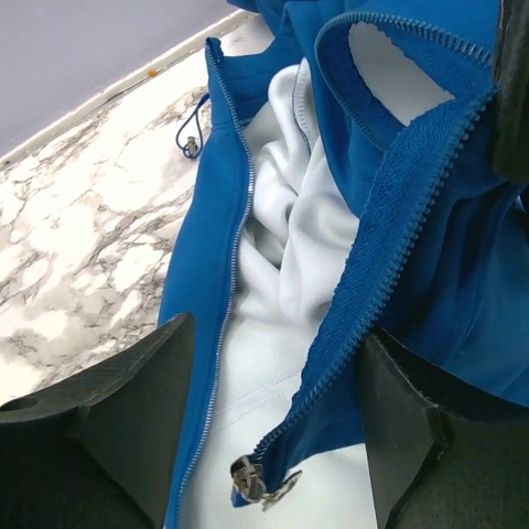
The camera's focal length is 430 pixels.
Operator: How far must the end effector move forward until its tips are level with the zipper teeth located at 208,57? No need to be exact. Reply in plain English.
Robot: For the fingertips to be even with the zipper teeth located at 208,57, the arm must advance 28 cm.
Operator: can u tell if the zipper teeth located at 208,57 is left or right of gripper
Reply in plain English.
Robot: With the gripper as reference, the zipper teeth located at 208,57 sits to the left.
